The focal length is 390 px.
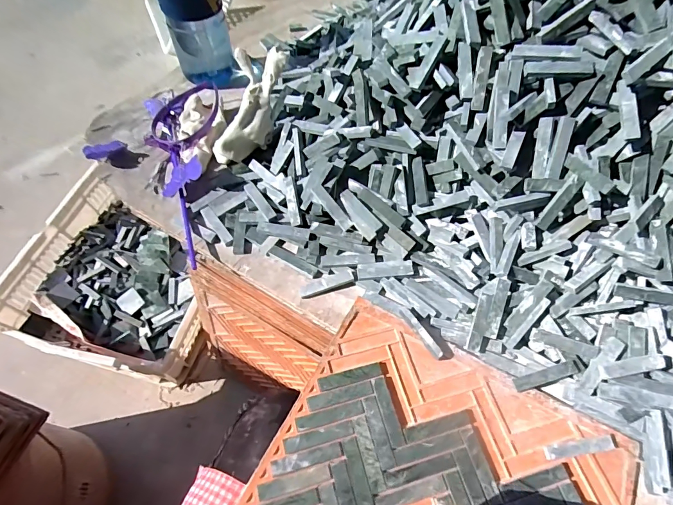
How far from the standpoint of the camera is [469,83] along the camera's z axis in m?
0.41

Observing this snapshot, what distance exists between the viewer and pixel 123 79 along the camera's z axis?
1.20m

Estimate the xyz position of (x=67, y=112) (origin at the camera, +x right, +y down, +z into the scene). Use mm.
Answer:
(-807, -421, 1158)

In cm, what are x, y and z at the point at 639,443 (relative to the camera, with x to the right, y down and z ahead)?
(28.1, 17.8, 35.8)

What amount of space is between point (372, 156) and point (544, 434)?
335 mm

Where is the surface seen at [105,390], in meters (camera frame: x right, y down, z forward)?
(-0.502, 0.300, 0.839)

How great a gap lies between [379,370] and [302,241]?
0.17 m

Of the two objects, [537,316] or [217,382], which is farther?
[217,382]

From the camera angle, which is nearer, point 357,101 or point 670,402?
point 670,402

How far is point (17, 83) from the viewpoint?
109.6 cm

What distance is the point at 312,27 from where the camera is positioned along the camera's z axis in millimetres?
679

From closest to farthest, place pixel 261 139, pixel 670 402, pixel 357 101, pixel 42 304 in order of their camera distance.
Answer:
1. pixel 670 402
2. pixel 357 101
3. pixel 261 139
4. pixel 42 304

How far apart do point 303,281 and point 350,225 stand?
0.277ft

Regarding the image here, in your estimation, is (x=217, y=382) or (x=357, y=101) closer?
(x=357, y=101)

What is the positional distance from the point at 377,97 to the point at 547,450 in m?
0.40

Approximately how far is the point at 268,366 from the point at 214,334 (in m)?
0.13

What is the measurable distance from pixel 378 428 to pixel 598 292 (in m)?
0.27

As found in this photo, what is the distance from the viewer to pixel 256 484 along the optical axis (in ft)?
1.12

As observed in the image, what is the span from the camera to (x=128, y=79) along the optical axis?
1.20m

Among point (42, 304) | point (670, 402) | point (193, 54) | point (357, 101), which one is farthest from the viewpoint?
point (42, 304)

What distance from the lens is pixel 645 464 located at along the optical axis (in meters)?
0.35

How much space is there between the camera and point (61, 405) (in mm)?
833

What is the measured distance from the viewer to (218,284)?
63.4 centimetres
